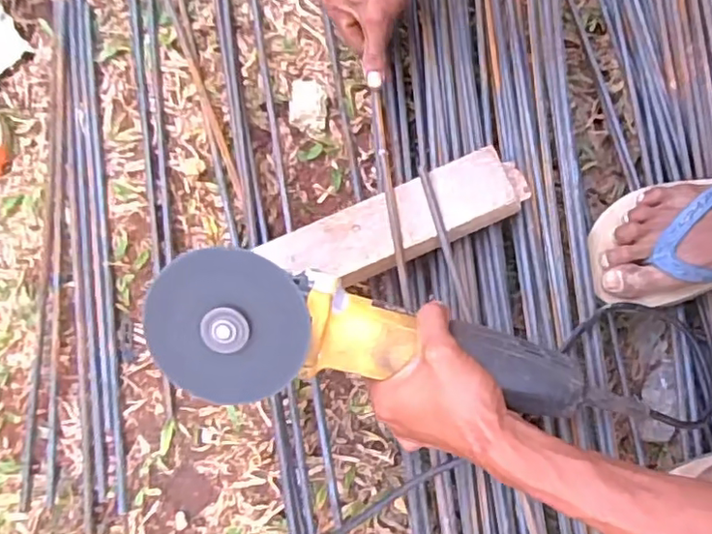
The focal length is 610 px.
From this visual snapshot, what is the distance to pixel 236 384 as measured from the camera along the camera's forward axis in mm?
406

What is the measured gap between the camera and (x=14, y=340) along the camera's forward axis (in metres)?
0.668

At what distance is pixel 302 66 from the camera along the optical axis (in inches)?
26.31

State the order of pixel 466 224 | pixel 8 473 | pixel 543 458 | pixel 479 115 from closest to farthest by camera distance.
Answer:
1. pixel 543 458
2. pixel 466 224
3. pixel 479 115
4. pixel 8 473

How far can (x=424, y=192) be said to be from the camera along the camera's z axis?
51.7 centimetres

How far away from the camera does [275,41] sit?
26.47 inches

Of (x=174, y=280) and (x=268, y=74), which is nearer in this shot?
(x=174, y=280)

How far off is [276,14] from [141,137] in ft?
0.625

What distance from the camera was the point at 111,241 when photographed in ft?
2.137

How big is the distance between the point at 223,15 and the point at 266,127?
13.1 cm

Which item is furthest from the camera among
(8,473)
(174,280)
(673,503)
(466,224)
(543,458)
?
(8,473)

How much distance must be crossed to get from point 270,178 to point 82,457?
0.325 metres

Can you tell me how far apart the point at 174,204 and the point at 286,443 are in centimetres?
26.9

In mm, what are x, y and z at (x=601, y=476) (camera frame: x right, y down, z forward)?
(146, 125, 341)

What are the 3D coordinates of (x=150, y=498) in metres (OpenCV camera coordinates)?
(-0.190, 0.220, 0.609)

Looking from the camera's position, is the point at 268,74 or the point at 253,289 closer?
the point at 253,289

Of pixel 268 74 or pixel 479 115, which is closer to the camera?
pixel 479 115

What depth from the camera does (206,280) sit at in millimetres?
394

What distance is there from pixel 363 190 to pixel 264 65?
0.554ft

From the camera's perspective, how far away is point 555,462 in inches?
13.91

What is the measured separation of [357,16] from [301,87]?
0.103 metres

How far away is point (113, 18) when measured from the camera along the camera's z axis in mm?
698

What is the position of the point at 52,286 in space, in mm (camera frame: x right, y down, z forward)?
(-296, 21, 665)
